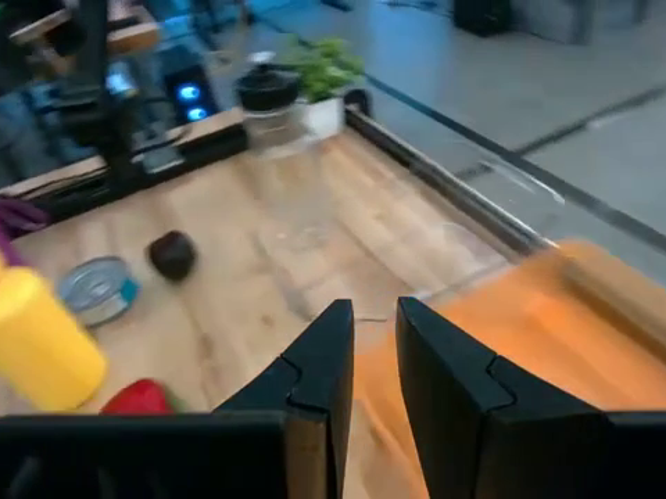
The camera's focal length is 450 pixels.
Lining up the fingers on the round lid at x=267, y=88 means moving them 8.2 cm left and 4.7 cm up.
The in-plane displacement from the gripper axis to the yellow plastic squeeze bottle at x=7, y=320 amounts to 27.5 cm left and 12.4 cm down.
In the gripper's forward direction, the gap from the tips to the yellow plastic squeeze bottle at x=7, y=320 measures 21.4 cm.
